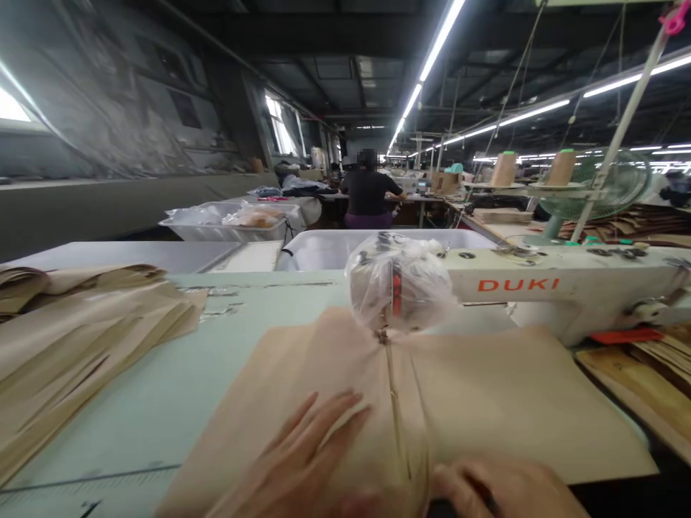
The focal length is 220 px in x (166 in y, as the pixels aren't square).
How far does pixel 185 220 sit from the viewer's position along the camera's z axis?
66.75 inches

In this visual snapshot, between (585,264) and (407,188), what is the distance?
7.012 ft

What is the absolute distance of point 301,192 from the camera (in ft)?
7.422

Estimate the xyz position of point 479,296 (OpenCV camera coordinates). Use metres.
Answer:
(0.165, 0.064, 0.246)

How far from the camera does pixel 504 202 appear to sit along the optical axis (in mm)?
1313

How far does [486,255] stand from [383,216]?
1.720 meters

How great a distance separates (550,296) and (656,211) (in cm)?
98.7

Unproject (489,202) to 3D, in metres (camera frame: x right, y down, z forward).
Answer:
(0.974, -0.520, 1.331)

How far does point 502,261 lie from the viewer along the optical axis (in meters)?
0.234

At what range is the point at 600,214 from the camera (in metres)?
0.593

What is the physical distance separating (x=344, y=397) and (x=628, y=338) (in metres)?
0.421

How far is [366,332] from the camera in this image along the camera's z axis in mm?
398

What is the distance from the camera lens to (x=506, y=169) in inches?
18.77

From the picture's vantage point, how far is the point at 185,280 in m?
0.721

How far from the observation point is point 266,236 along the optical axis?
1.512 metres

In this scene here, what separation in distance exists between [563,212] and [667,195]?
2.174 meters

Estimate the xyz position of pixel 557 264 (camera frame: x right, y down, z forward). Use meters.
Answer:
(0.257, 0.009, 0.217)

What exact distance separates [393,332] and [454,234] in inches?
40.55
